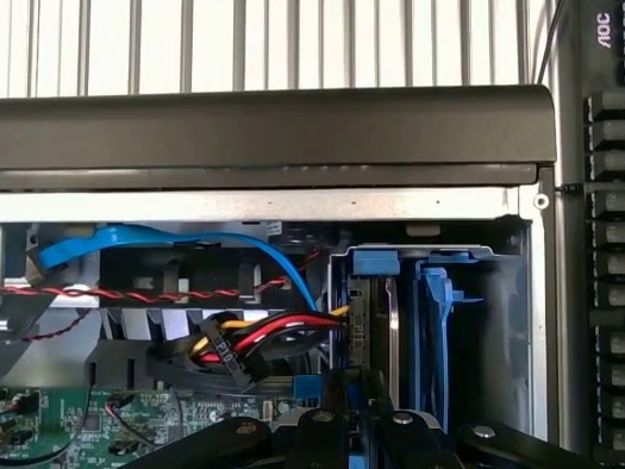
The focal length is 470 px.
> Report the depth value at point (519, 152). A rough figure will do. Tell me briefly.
I'd estimate 154 mm.
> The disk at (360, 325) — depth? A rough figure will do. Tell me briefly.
It's roughly 161 mm from the lens.
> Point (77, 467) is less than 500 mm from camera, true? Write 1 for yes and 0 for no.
1
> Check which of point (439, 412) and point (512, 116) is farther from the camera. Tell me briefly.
That's point (439, 412).
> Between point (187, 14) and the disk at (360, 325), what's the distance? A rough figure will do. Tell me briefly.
They're about 300 mm apart.
